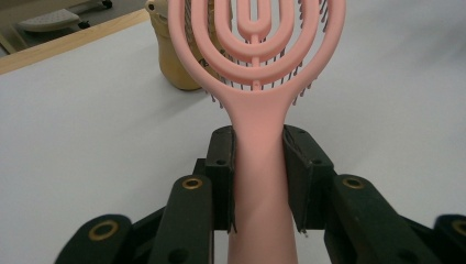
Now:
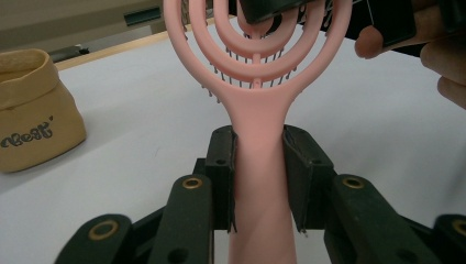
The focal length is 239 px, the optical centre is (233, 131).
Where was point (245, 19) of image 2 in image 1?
moved
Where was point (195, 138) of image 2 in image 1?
[328, 67]
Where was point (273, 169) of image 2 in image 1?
moved
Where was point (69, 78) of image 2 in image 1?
hidden
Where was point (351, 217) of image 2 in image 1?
on the gripper
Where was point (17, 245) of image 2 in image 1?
hidden
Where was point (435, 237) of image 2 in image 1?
on the gripper
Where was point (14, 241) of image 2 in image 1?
hidden
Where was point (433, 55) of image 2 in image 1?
out of view
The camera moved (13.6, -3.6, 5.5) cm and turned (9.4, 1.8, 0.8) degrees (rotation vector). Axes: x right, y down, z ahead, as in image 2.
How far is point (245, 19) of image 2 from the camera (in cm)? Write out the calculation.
In image 1: it moved, so can't triangulate
Depth by eye ≈ 8.4 cm
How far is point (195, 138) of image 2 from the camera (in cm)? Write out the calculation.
In image 1: (328, 67)
Lens distortion: small
Without the rotation = (328, 67) rotated by (-9.4, -1.8, -0.8) degrees = (316, 107)
Disparity in x = 316 − 195 = 121 px
Pixels from centre = 316 − 233 = 83 px
Depth = (focal length × move right − pixels from centre × move ahead) ÷ disparity = (239 × 13.6 − 83 × 5.5) ÷ 121 = (3250.4 − 456.5) ÷ 121 = 2793.9 ÷ 121 = 23.1 cm
